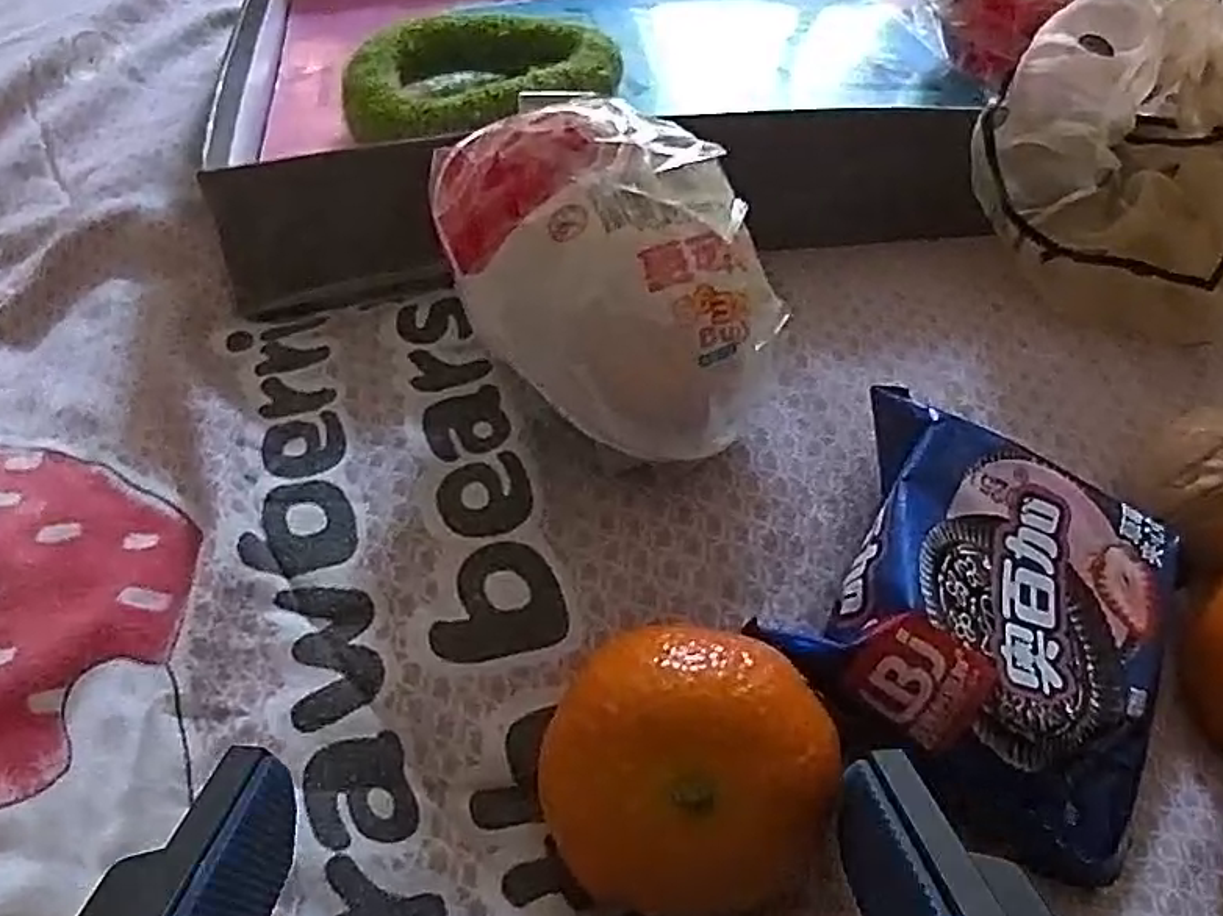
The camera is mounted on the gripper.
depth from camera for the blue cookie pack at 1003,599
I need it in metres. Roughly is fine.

0.13 metres

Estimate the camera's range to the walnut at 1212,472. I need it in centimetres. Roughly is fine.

15 centimetres

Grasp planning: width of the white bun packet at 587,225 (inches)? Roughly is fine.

2 inches

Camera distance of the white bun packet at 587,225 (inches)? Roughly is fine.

6 inches

